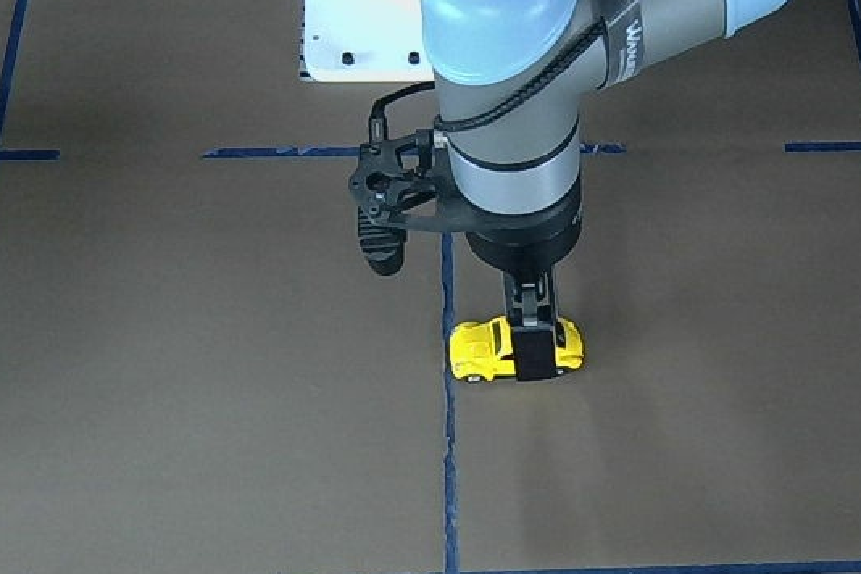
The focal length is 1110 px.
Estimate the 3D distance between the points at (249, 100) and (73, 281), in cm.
23.5
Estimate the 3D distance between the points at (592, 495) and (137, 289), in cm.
41.4
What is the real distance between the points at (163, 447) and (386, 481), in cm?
17.6
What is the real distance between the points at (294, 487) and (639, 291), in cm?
33.1
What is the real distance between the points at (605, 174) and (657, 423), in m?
0.25
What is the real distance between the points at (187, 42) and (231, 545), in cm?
49.6
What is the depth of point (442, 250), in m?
0.96
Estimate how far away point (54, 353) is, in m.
0.89
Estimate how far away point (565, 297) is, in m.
0.94
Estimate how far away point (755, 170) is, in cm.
100.5
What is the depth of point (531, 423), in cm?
88.9
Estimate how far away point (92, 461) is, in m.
0.86
